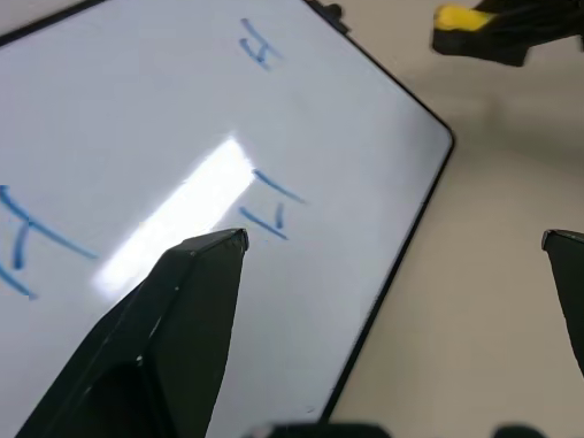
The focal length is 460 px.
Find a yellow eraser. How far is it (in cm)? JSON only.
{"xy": [453, 16], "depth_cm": 29.8}
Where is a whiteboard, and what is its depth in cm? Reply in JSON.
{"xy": [194, 105], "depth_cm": 21.5}
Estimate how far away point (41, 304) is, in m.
0.147
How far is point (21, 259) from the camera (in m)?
0.150
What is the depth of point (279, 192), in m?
0.219
